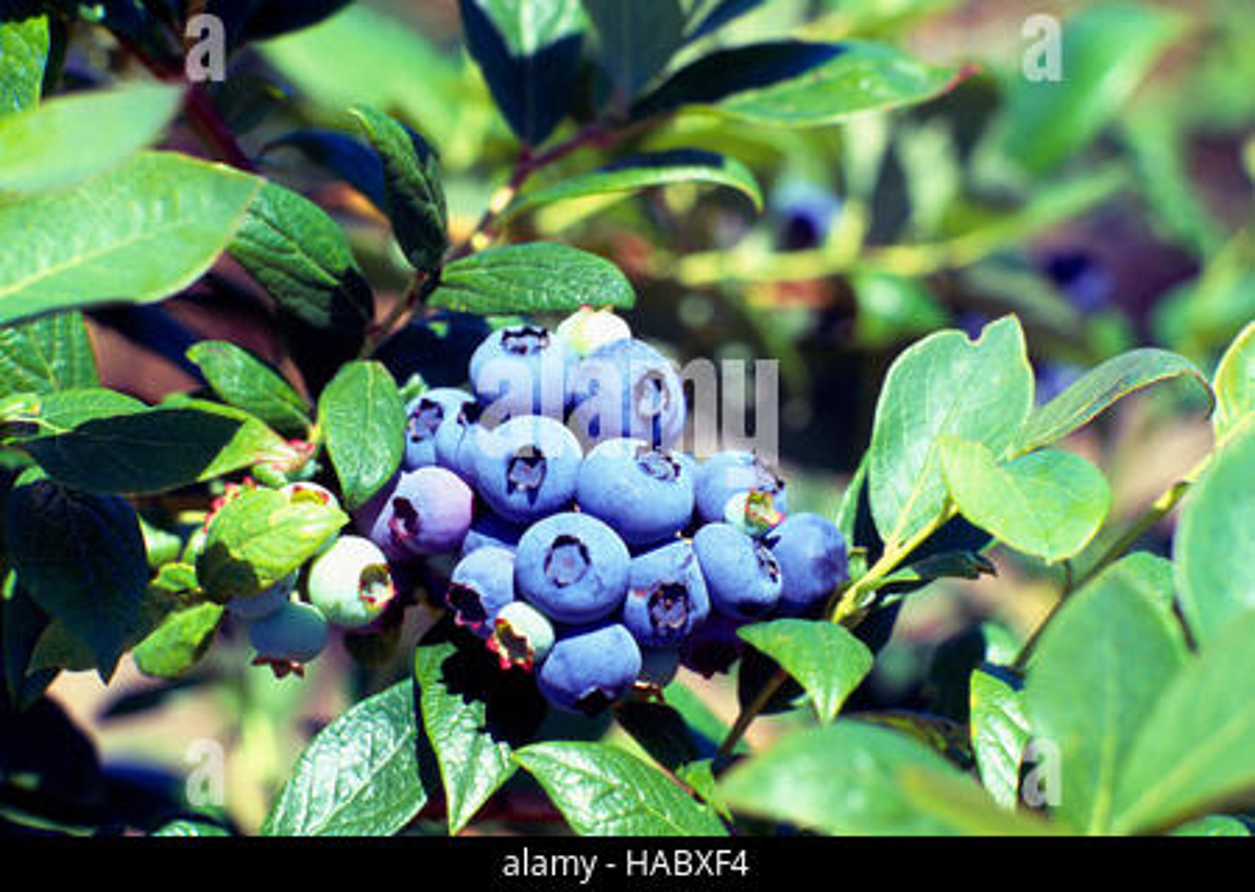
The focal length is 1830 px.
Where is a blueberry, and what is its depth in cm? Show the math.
Location: (419, 514)
Opposite edges: (358, 528), (472, 497)
Size in the image = sqrt((472 - 358)**2 + (528 - 497)**2) = 118 px
Physical size ~ 1.5 cm
Distance = focal length * physical size / size in the image = 1830 * 1.5 / 118 = 23.3 cm
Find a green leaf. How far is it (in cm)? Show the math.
Location: (799, 82)
Opposite edges: (634, 107), (952, 76)
Size in the image = sqrt((952 - 634)**2 + (107 - 76)**2) = 320 px
Physical size ~ 5.1 cm
Distance = focal length * physical size / size in the image = 1830 * 5.1 / 320 = 29.2 cm
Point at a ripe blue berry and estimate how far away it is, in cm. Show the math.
Location: (637, 491)
Opposite edges: (581, 466), (690, 517)
Size in the image = sqrt((690 - 581)**2 + (517 - 466)**2) = 120 px
Physical size ~ 1.5 cm
Distance = focal length * physical size / size in the image = 1830 * 1.5 / 120 = 22.9 cm
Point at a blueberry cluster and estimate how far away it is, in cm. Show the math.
Location: (595, 517)
Opposite edges: (411, 422), (807, 611)
Size in the image = sqrt((807 - 411)**2 + (611 - 422)**2) = 439 px
Physical size ~ 5.7 cm
Distance = focal length * physical size / size in the image = 1830 * 5.7 / 439 = 23.8 cm
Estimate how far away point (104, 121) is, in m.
0.18
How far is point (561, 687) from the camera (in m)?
0.23
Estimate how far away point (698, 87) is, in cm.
29.9
